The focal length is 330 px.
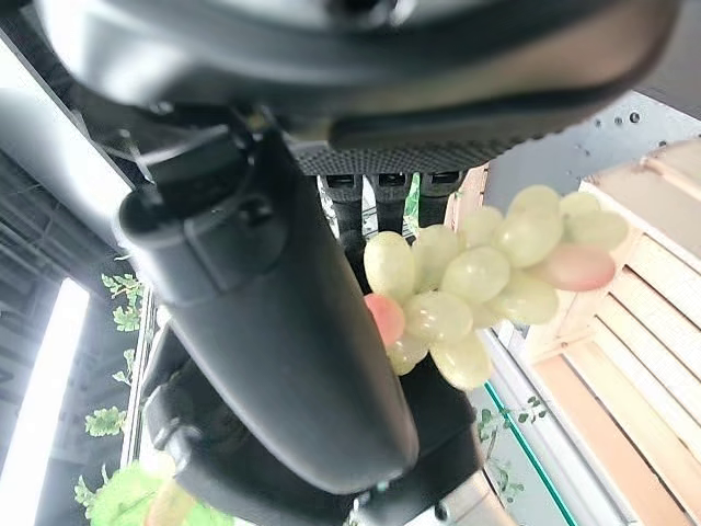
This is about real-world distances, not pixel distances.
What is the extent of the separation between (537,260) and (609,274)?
29 mm

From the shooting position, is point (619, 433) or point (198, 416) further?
point (619, 433)

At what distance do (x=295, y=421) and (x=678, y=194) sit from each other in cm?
38.9

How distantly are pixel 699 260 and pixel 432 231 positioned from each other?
273mm

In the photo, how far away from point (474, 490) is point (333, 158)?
166mm

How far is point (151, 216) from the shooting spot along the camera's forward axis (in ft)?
0.165

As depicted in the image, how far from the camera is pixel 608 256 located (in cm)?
12.2

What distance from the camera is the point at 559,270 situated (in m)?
0.119

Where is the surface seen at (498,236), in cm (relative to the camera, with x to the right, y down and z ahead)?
(5.4, -1.2, 11.9)

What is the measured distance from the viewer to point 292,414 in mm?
65

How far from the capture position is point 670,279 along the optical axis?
40.4 cm

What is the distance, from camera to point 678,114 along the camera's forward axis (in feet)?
1.121

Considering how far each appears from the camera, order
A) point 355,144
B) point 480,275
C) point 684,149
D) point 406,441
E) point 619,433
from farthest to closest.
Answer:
point 619,433, point 684,149, point 480,275, point 406,441, point 355,144

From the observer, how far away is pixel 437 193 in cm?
11.8

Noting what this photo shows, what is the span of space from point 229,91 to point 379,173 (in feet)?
0.189

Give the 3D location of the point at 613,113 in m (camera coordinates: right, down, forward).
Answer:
(0.324, -0.191, 0.406)

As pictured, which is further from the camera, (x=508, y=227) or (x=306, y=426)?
(x=508, y=227)

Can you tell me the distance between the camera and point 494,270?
112 millimetres

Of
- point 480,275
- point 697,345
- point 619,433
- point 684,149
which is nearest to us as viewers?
point 480,275

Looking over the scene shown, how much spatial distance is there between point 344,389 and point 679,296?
0.524 m

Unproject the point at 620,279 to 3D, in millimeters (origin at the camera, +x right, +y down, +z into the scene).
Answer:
(392, 15, 479)

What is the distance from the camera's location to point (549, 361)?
1.957ft

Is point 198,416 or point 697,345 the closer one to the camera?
point 198,416
